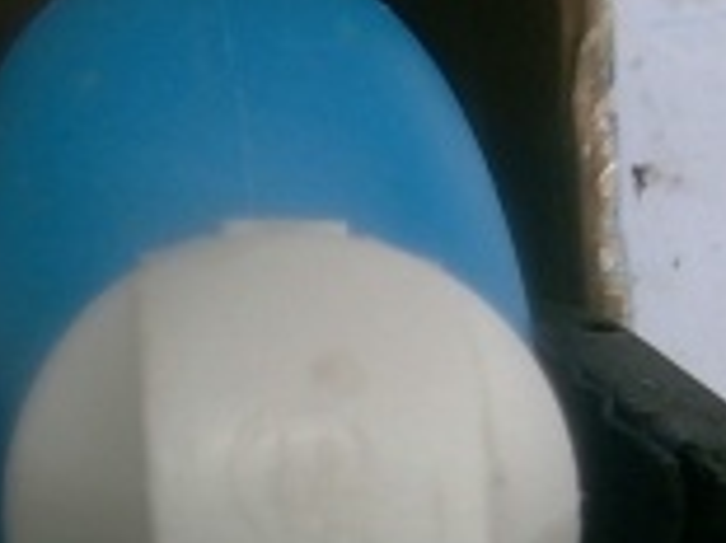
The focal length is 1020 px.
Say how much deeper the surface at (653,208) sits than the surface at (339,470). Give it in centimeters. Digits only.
23.9

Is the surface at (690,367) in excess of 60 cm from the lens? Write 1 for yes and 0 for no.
0

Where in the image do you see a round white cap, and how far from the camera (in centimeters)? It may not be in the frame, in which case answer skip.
(231,451), 5.8 cm

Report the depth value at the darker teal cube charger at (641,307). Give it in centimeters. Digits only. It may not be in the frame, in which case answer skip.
skip

